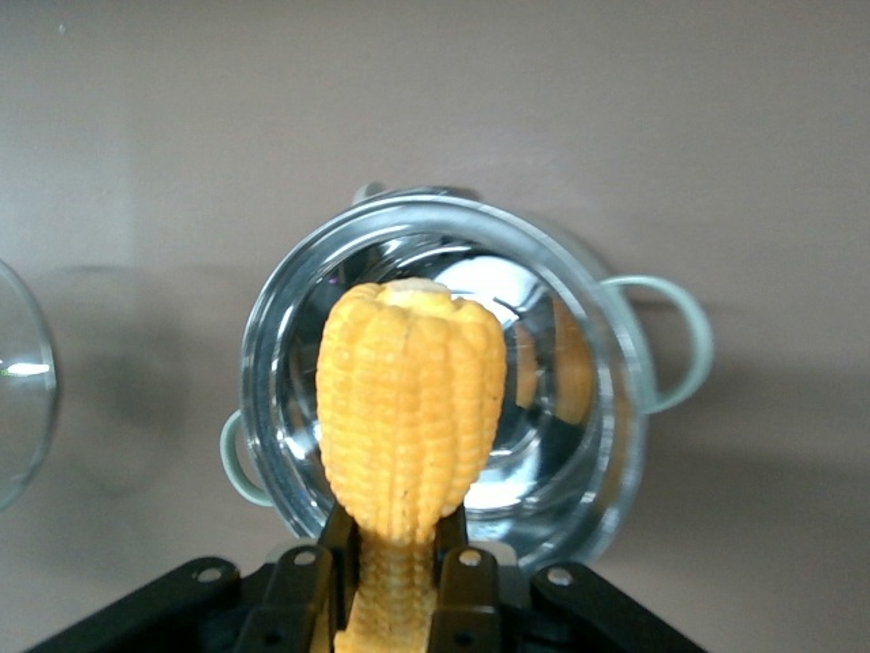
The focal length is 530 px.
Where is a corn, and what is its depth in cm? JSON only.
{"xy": [412, 363], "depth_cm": 12.4}
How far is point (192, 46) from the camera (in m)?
0.47
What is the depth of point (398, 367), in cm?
12.3
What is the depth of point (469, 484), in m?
0.14
